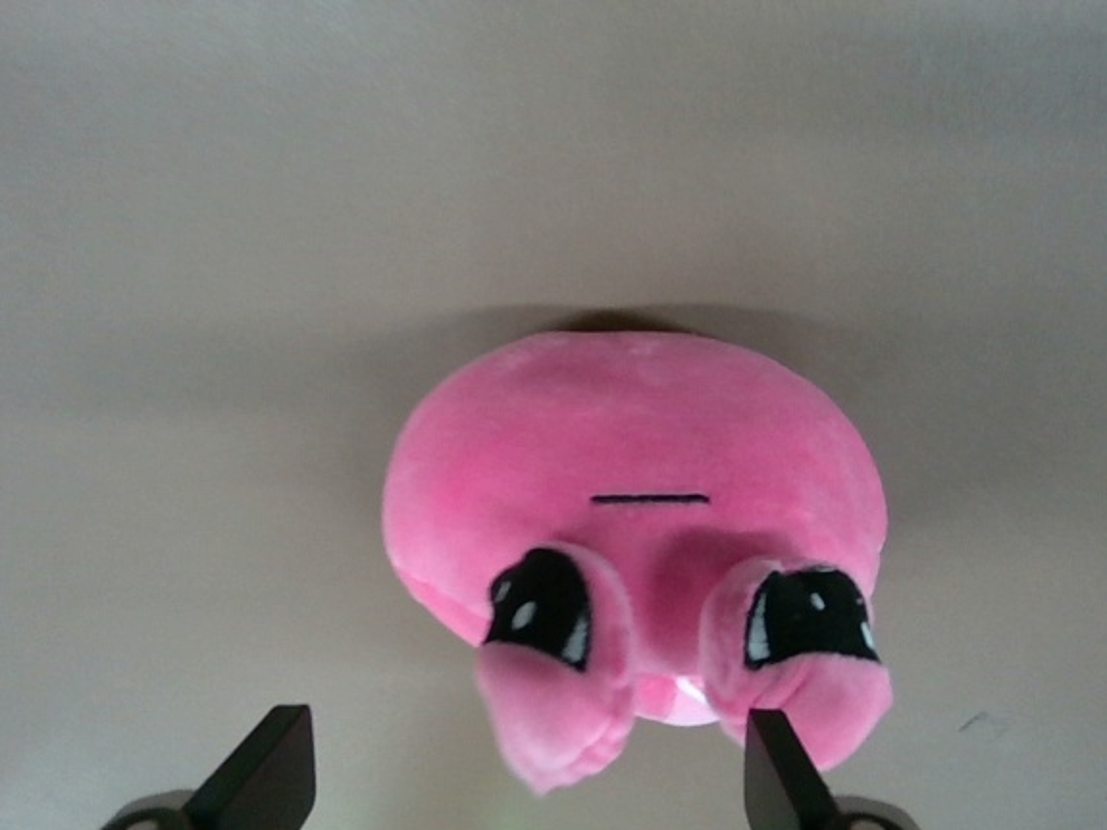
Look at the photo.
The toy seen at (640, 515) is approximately 0.176 m in width.
